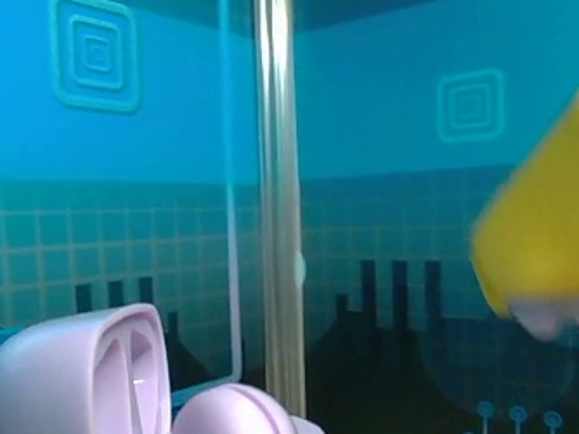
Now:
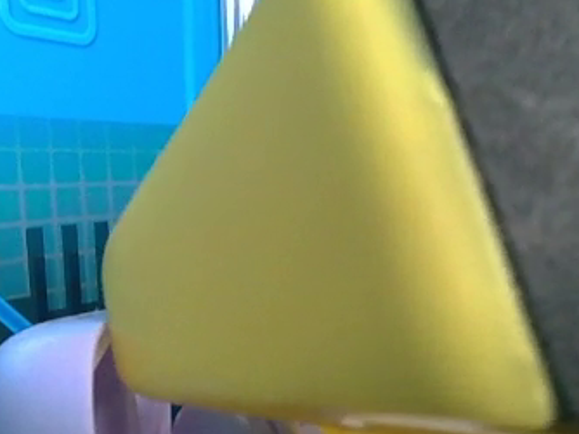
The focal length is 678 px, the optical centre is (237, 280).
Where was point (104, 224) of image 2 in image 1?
[149, 280]
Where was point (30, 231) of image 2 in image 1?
[79, 288]
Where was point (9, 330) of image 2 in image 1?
hidden
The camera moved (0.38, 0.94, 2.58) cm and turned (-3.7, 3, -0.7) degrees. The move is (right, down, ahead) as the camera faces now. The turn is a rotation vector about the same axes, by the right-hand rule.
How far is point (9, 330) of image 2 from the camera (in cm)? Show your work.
Same point in image 1: hidden, so can't triangulate
Depth ≈ 64.6 cm
